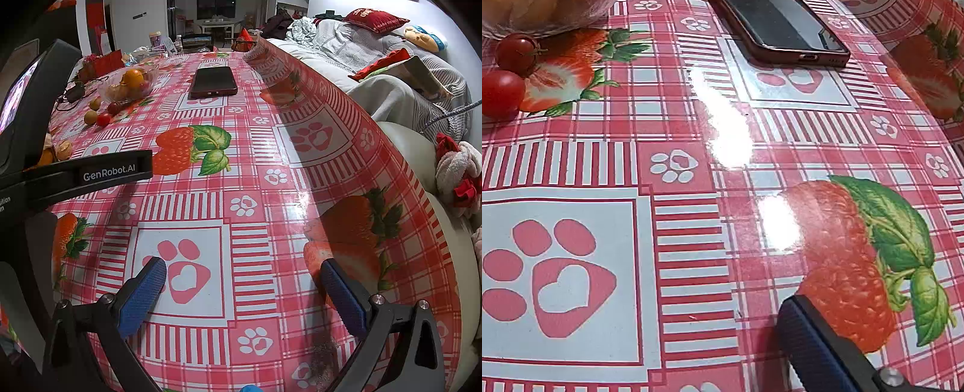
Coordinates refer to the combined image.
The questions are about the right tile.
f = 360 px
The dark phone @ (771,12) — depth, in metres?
0.233 m.
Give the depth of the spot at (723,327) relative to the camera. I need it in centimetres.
11.3 cm.
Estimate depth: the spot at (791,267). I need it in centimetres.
13.2 cm.
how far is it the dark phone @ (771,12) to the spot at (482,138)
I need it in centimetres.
20.3 cm.
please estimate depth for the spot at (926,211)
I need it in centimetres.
16.5 cm.
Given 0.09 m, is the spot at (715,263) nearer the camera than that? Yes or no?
No.
